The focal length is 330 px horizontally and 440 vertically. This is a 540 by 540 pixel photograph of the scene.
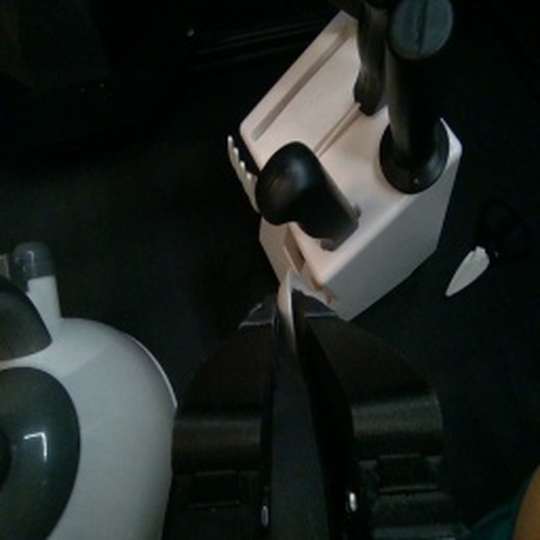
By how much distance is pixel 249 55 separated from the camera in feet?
1.185

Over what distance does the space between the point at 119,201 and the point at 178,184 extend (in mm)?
56

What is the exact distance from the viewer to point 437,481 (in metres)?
0.068

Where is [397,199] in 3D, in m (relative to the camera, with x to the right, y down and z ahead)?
(0.079, -0.033, 0.203)

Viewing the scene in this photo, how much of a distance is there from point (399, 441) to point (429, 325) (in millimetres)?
245

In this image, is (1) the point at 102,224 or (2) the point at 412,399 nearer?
(2) the point at 412,399

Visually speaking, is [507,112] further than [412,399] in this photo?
Yes

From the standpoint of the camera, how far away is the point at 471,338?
0.286 m

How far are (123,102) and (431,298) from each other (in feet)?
1.050

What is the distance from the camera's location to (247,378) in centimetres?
8.3

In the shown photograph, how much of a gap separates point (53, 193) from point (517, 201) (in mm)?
456

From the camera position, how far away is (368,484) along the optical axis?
0.068m

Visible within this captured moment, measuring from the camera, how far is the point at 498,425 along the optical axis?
0.867ft

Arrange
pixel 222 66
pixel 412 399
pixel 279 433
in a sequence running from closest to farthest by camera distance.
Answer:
1. pixel 412 399
2. pixel 279 433
3. pixel 222 66

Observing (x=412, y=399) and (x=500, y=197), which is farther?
(x=500, y=197)

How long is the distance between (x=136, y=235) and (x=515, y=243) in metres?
0.360

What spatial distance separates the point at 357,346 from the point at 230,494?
46 millimetres

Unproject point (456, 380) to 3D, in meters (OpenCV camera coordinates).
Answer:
(0.156, 0.069, 0.274)

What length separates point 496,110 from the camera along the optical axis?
0.368 m

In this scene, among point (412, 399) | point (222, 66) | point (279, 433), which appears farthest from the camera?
point (222, 66)

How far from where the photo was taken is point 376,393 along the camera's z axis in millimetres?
74

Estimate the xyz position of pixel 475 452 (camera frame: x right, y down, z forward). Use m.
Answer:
(0.162, 0.107, 0.257)

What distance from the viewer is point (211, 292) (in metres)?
0.289
